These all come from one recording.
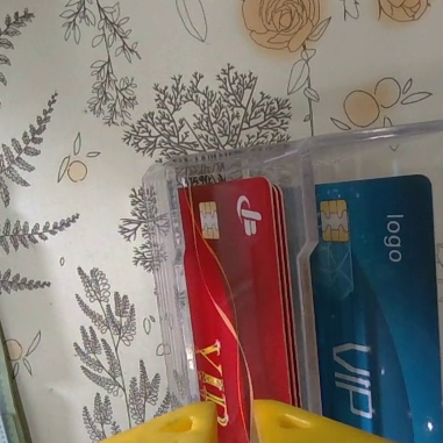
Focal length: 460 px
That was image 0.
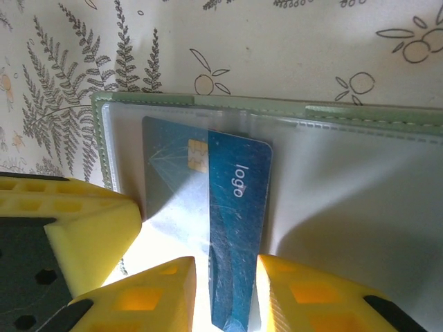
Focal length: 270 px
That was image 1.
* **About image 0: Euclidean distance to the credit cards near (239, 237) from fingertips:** 0.047 m
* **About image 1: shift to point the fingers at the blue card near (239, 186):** right by 0.004 m and up by 0.025 m
